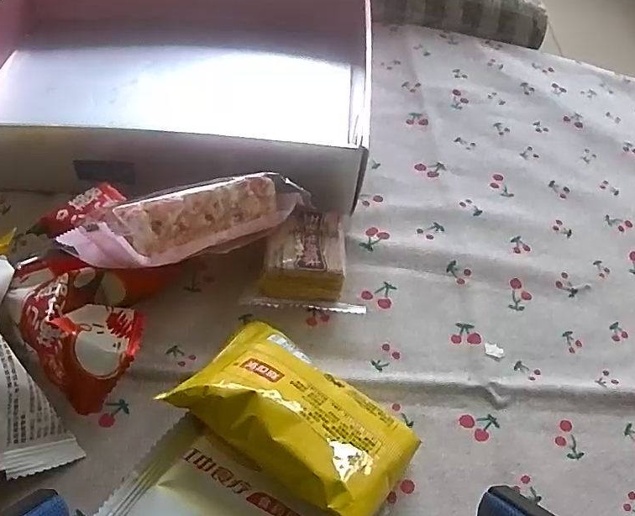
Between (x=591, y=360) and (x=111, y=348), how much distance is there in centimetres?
21.4

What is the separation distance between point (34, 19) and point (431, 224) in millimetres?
336

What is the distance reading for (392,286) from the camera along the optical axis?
0.29 metres

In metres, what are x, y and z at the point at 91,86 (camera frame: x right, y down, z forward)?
(-0.142, -0.114, 0.374)

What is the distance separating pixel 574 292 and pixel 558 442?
0.09 metres

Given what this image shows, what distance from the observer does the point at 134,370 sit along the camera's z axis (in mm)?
247

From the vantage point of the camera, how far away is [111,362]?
0.732ft

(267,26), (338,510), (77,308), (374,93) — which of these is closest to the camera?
(338,510)

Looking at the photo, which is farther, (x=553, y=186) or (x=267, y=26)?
(x=267, y=26)

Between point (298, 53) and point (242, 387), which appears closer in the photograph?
point (242, 387)

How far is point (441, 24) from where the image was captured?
45.5 centimetres

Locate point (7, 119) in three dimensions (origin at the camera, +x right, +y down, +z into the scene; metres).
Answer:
(-0.189, -0.091, 0.349)

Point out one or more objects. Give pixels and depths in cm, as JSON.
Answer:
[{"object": "open pink box", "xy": [139, 159], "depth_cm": 29.2}, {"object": "yellow pouch", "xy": [299, 428], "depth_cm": 20.0}, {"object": "pink bar", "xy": [190, 222], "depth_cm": 24.2}, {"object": "cherry-print cloth", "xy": [568, 234], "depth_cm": 32.7}]

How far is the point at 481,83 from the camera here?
0.41 meters

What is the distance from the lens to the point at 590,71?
0.45 metres

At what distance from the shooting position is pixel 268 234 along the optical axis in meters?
0.28

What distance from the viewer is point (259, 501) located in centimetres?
20.5

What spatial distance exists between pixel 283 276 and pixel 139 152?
3.69 inches
